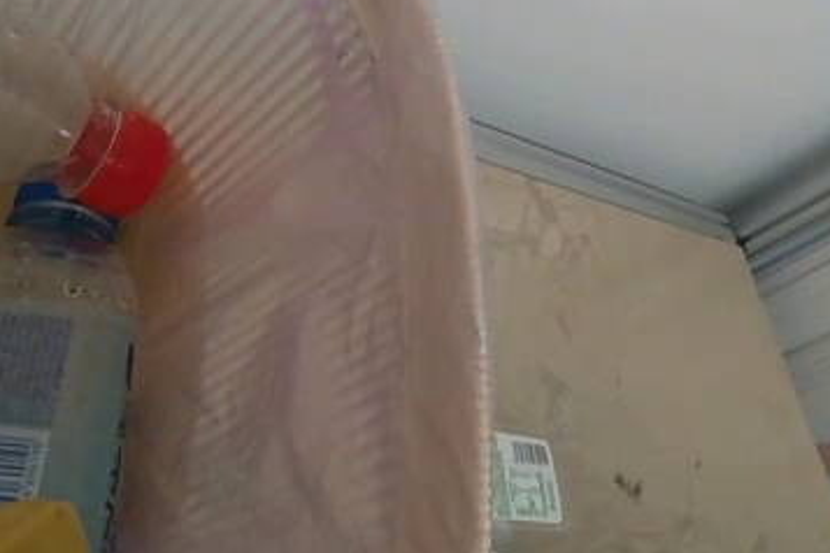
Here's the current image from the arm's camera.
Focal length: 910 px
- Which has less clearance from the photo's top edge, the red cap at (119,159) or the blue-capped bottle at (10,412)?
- The red cap.
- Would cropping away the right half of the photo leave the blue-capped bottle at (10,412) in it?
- Yes.
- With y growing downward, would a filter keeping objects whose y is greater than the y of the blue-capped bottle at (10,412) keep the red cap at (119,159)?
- No.
